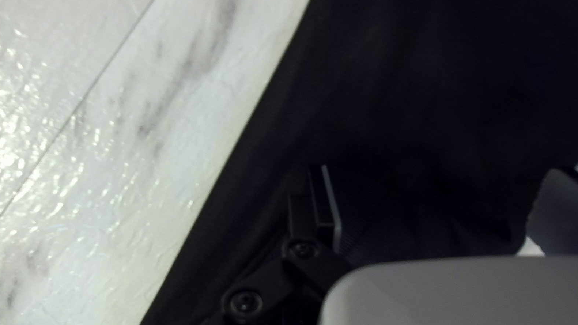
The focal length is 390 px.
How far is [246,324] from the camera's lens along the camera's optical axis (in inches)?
3.42

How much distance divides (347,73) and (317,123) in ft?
0.085

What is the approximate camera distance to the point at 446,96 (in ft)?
0.637

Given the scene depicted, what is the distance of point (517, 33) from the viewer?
0.198m

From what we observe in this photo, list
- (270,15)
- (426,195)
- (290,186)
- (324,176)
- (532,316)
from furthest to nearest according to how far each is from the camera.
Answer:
(426,195) > (290,186) > (270,15) > (324,176) > (532,316)

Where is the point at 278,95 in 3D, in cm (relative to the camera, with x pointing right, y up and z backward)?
(-0.5, 2.9, -16.8)

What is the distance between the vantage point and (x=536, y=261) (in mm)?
79

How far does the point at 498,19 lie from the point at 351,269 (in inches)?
6.31

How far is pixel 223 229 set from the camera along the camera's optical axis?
179 millimetres

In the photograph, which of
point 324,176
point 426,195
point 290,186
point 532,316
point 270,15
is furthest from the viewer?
point 426,195

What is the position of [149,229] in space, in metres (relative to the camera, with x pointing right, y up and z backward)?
(-0.064, -0.031, -0.173)

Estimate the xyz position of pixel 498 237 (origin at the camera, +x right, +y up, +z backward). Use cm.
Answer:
(12.0, -4.3, -22.4)

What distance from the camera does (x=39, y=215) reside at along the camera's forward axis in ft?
0.507

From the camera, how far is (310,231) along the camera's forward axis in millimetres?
112

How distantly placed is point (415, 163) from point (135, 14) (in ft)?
0.477

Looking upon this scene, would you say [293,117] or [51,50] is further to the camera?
[293,117]

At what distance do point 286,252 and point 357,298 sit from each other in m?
0.033

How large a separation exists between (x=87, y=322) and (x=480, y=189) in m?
0.210

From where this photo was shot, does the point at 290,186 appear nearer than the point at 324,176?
No

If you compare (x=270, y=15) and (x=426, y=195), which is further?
(x=426, y=195)

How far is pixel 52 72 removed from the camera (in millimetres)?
140

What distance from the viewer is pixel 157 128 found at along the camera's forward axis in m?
0.160

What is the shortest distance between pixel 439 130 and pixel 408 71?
0.035m
